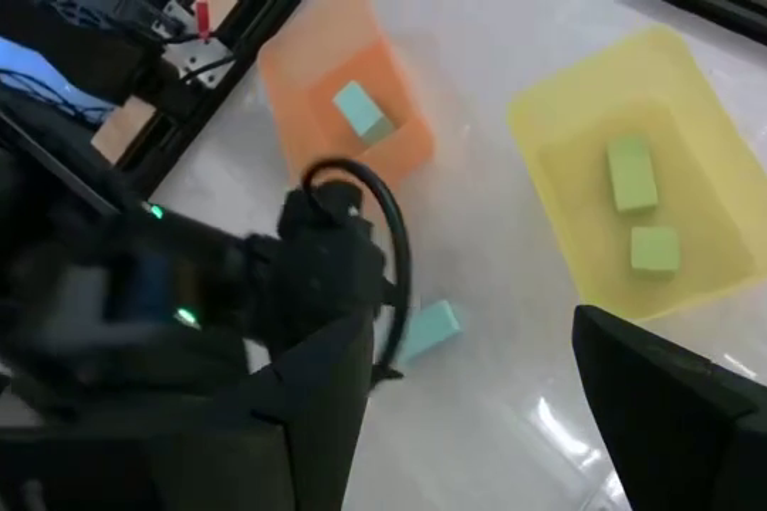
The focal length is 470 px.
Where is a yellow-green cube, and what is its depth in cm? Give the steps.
Pixel: (628, 148)
Edge pixels: (612, 176), (652, 170)
Size in the image = sqrt((652 - 612)^2 + (176 - 170)^2) = 40 px
True size: about 3.0 cm
Depth = focal length * true size / size in the image = 470 * 3.0 / 40 = 35.2 cm
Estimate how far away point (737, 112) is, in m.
0.345
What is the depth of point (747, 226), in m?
0.321
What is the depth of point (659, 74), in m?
0.346
